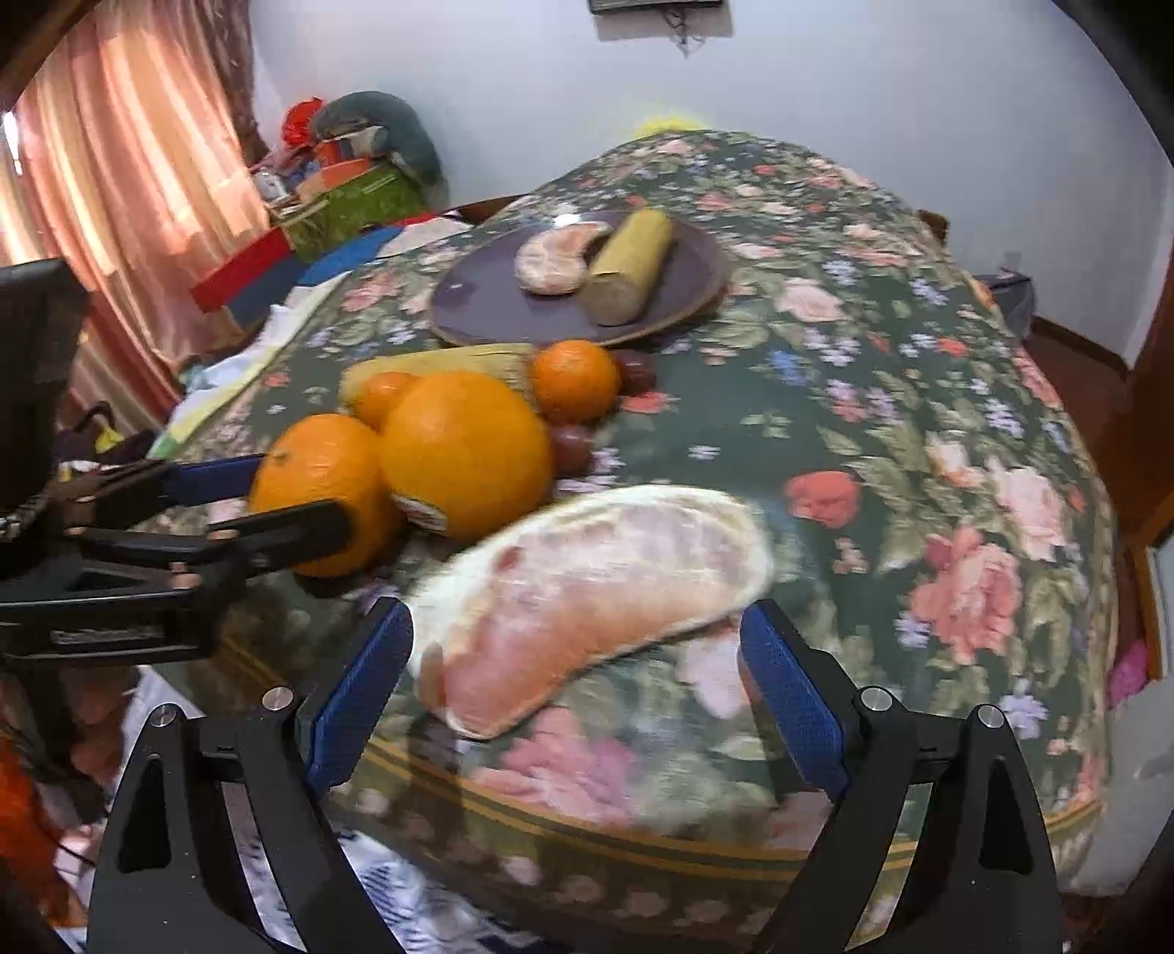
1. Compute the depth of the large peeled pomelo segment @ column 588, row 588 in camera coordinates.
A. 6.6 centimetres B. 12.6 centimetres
B.
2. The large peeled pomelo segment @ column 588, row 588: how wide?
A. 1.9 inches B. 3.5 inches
A.
